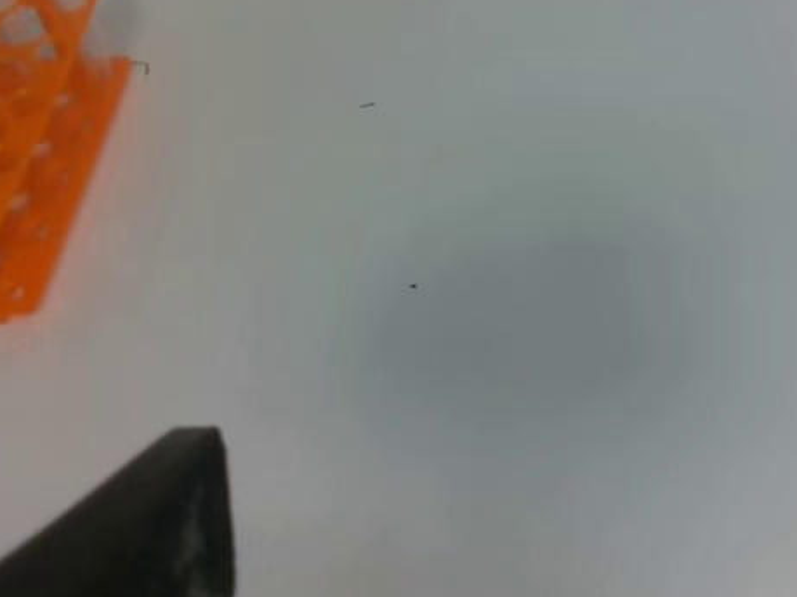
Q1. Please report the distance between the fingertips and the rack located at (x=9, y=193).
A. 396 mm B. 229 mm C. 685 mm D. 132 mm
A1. A. 396 mm

